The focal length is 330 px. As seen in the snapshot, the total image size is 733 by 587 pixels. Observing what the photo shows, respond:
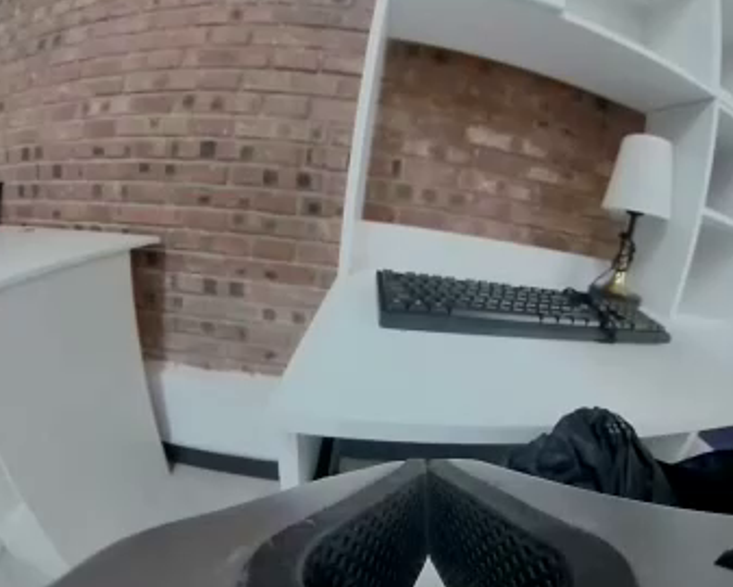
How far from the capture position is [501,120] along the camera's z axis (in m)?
0.716

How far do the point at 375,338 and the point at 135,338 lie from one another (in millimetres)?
775

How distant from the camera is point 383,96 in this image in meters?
0.719

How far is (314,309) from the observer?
879mm

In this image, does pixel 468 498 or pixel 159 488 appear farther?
pixel 159 488

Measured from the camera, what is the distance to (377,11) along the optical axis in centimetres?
41.6

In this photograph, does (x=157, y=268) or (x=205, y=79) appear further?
(x=157, y=268)

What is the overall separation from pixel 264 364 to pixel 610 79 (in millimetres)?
1136

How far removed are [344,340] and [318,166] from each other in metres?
0.597

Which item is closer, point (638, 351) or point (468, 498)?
point (468, 498)

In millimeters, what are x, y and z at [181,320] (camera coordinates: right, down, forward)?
(-530, 75, 902)

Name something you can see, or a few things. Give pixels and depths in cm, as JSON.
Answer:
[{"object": "umbrella", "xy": [603, 455], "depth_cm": 13.2}]

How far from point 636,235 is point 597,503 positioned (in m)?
0.858

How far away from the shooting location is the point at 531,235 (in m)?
0.794

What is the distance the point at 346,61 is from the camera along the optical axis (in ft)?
2.298

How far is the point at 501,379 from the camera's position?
25.3 cm

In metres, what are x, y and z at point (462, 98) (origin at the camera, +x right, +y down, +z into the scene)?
(0.219, -0.476, 0.708)

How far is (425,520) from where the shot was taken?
9.5cm
